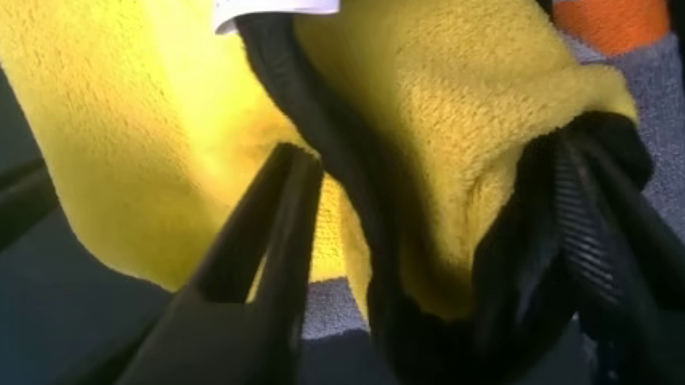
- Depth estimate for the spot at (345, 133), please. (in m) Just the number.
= 0.097
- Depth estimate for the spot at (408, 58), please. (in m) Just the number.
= 0.096
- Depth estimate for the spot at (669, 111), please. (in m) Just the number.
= 0.147
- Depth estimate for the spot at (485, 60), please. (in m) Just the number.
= 0.094
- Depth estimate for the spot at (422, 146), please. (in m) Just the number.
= 0.096
